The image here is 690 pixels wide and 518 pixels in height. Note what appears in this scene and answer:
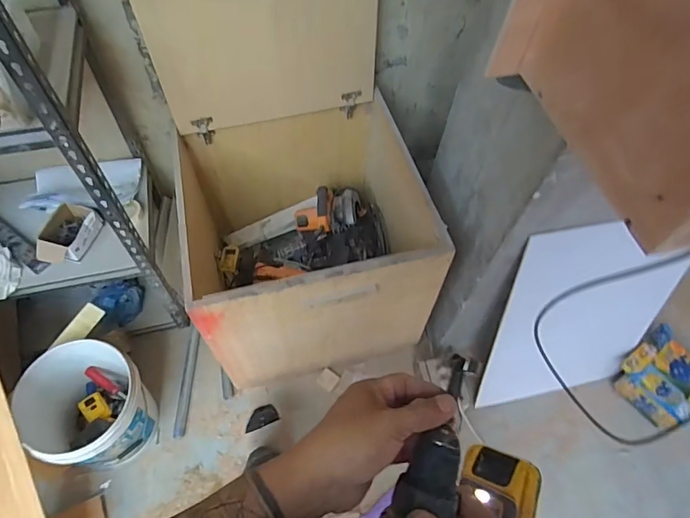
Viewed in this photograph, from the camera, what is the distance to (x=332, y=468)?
0.338m

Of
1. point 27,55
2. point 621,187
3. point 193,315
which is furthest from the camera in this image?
point 193,315

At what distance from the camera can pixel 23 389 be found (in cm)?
113.7

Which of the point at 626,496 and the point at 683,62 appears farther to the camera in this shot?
the point at 626,496

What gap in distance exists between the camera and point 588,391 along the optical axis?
1490 millimetres

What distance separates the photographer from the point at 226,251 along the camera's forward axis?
1463mm

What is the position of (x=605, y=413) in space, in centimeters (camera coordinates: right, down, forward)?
(84.3, 50.2, 148.9)

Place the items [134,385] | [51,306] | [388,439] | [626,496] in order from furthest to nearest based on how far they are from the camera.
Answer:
[51,306] > [626,496] > [134,385] > [388,439]

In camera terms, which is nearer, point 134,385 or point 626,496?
point 134,385

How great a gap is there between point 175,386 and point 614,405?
4.655ft

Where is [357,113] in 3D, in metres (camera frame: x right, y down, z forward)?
(0.035, -0.449, 1.381)

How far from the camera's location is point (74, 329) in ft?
4.031

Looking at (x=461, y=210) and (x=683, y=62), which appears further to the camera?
(x=461, y=210)

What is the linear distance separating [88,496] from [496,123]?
4.776 feet

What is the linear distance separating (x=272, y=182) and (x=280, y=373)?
0.669 m

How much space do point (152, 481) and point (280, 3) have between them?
4.506ft

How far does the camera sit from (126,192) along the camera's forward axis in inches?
49.80

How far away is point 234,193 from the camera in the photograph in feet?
5.142

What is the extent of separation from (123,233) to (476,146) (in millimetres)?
880

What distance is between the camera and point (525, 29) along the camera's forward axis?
0.557 m

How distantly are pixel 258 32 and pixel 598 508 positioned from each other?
5.262ft

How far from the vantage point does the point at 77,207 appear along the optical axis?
123.1 centimetres

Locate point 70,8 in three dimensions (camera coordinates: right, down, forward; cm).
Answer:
(-59.7, -54.4, 94.3)
